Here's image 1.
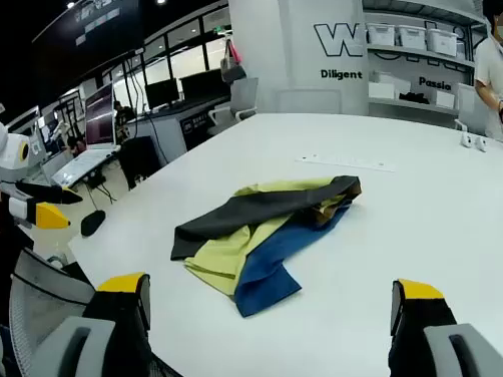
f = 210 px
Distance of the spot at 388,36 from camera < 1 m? No
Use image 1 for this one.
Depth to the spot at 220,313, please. Approx. 0.25 m
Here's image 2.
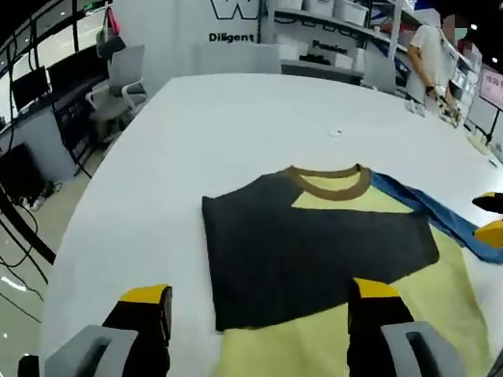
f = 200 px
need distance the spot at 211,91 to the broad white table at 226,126 Approx. 0.27 m
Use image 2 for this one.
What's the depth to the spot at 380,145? Approx. 0.39 m
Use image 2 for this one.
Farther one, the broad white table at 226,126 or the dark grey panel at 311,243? The broad white table
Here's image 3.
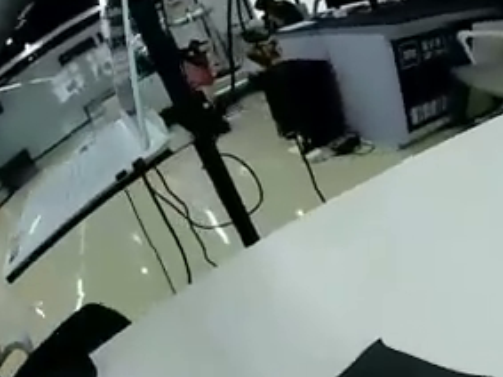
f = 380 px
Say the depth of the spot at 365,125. Approx. 2.16 m
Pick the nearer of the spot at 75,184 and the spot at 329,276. The spot at 329,276
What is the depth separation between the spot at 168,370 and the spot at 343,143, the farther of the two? Approx. 1.89 m
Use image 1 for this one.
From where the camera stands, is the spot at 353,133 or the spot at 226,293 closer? The spot at 226,293
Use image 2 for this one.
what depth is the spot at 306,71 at Approx. 2.04 m
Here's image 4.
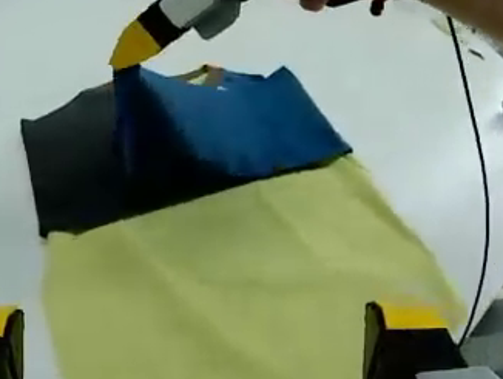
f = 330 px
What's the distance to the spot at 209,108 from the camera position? Approx. 0.35 m
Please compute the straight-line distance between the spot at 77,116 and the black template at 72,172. Approx. 0.08 m
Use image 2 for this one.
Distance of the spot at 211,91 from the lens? Approx. 0.58 m
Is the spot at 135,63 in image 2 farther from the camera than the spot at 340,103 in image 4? Yes
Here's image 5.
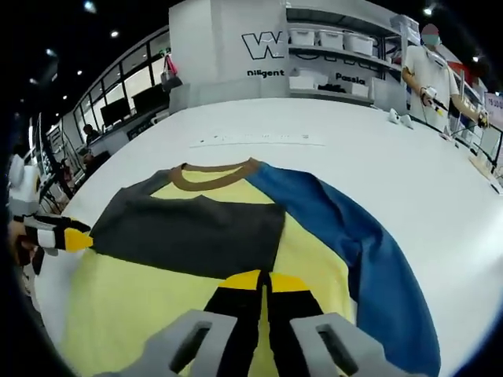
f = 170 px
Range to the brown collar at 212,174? Approx. 0.24 m
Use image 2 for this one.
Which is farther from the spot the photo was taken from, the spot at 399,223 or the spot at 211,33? The spot at 211,33
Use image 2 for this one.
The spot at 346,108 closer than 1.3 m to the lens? Yes
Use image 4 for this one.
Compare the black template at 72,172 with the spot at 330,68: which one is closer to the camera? The black template at 72,172
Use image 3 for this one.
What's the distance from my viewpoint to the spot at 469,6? Approx. 1.83 m
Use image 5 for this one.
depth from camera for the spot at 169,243 Approx. 0.15 m
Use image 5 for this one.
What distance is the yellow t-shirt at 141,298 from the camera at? Approx. 0.10 m
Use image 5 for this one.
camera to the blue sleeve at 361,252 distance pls Approx. 0.11 m
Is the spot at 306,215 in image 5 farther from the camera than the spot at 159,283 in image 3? No
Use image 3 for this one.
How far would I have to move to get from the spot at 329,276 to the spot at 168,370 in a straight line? Approx. 0.17 m
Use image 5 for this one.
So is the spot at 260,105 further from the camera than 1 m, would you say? No
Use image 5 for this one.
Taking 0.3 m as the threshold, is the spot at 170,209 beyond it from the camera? No
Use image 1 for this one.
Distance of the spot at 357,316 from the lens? Approx. 0.21 m
